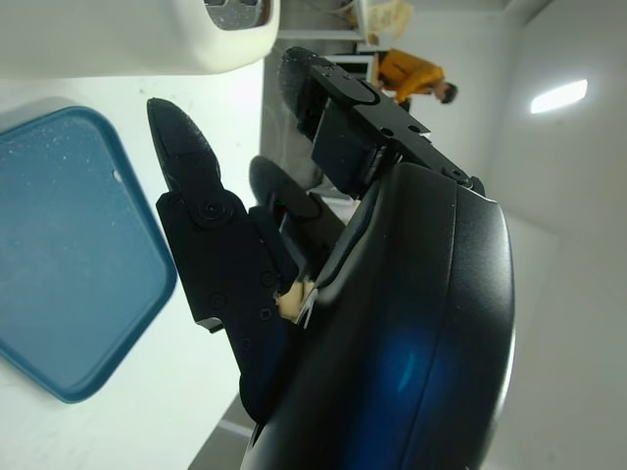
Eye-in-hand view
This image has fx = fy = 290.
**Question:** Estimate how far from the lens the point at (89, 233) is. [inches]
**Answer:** 10.7 in

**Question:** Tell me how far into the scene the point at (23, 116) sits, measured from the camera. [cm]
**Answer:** 20.9 cm

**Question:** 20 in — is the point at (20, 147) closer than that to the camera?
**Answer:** Yes

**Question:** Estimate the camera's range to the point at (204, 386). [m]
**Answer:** 0.542 m

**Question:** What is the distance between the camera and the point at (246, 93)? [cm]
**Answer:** 51.8 cm

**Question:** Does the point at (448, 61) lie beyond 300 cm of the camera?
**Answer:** Yes

